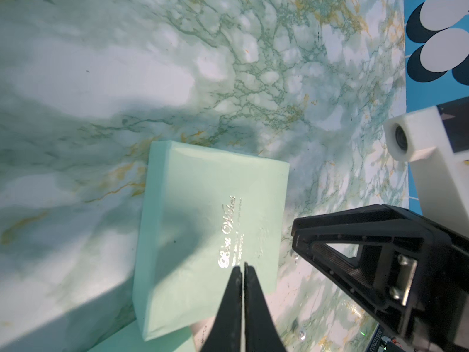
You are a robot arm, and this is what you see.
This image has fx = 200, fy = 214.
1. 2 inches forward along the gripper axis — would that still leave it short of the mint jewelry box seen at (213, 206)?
no
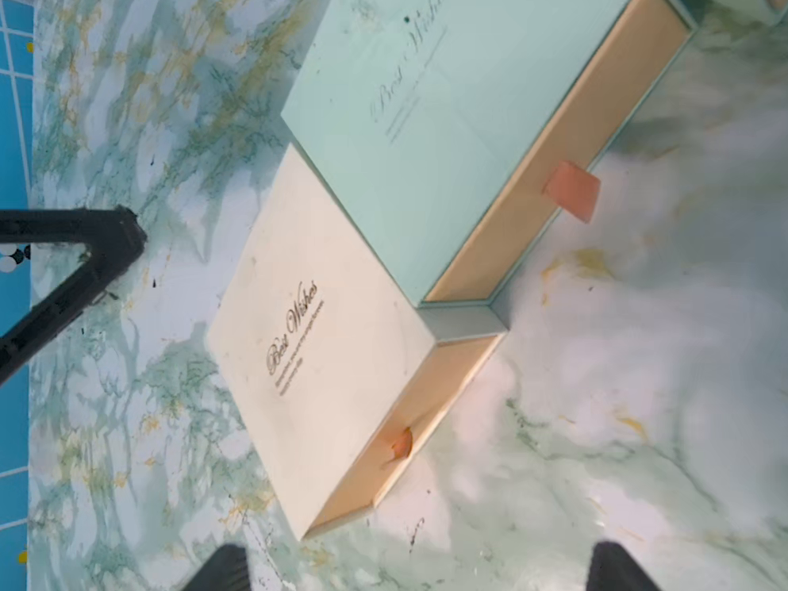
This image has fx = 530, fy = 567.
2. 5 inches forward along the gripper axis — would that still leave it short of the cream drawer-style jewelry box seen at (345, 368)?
no
